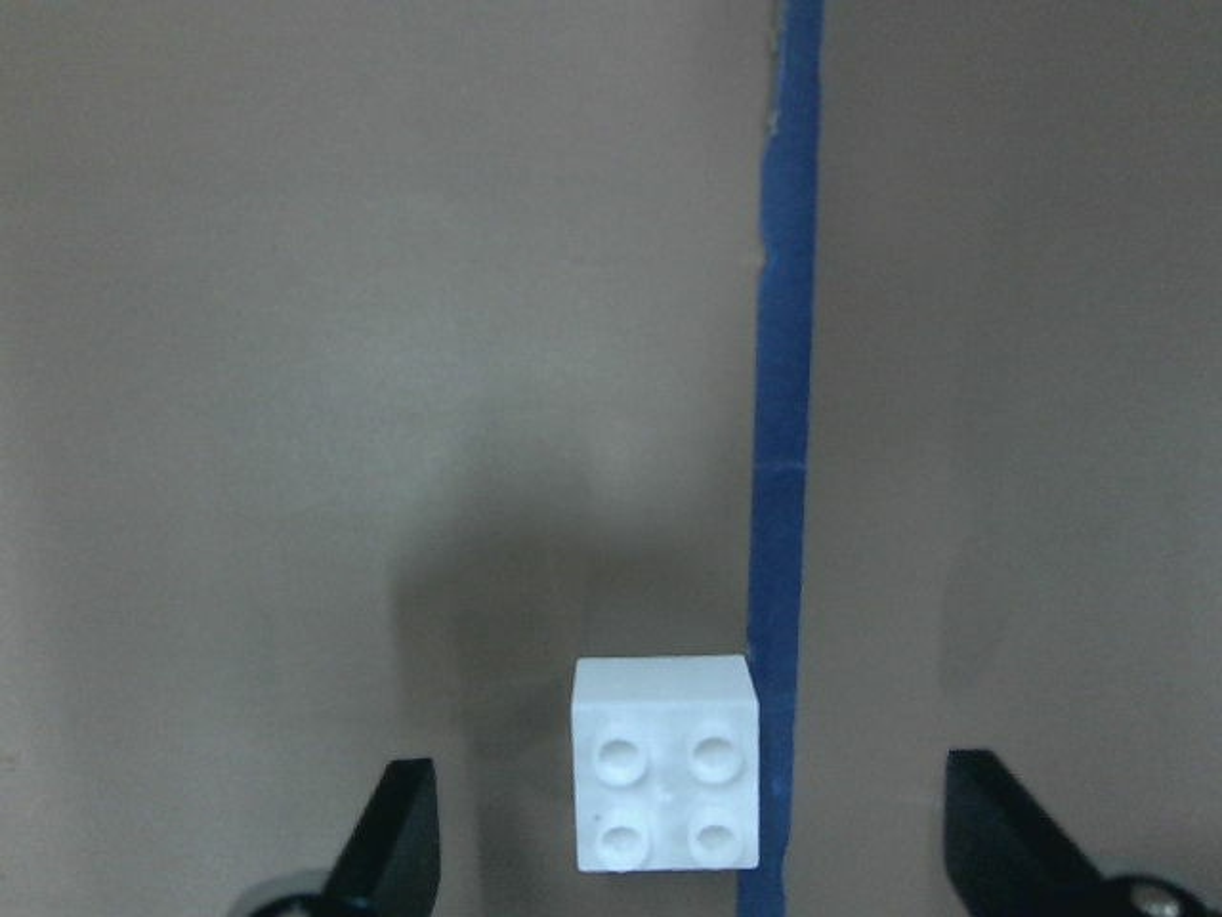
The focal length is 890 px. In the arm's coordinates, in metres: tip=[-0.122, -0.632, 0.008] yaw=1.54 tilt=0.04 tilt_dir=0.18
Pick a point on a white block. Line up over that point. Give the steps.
White block: at (663, 725)
Going straight down, the gripper lands at: (684, 779)
Error right in the image ~ -0.004 m
Error up in the image ~ 0.014 m
Image right, in the arm's axes = (cos(yaw), sin(yaw)) = (cos(1.54), sin(1.54)) = (0.031, 1.000)
Image up, in the arm's axes = (-sin(yaw), cos(yaw)) = (-1.000, 0.031)
Move = error right * image right + error up * image up = -0.004 * (0.031, 1.000) + 0.014 * (-1.000, 0.031) = (-0.014, -0.004) m
Target = tip + move = (-0.122, -0.632) + (-0.014, -0.004) = (-0.136, -0.636) m
Length of the move = sqrt((-0.014)**2 + (-0.004)**2) = 0.015 m
Already lined up (within 0.02 m)? 0.015 < 0.02, so yes
